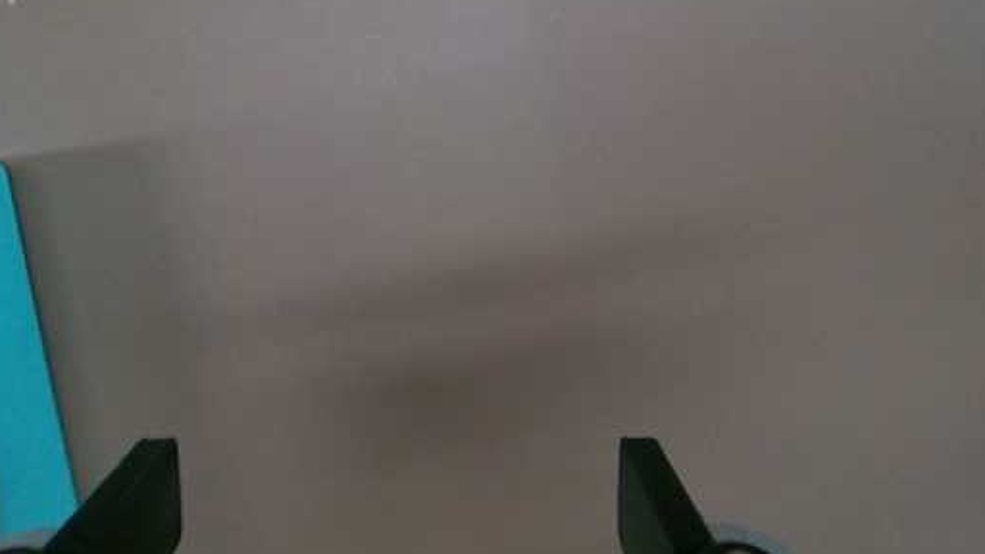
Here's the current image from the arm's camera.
Aligning the TCP with the bin near column 2, row 335 requires a shift to the left.
Counting only the direction the gripper points, the bin near column 2, row 335 is ahead of the jaw tips by 11.9 inches.
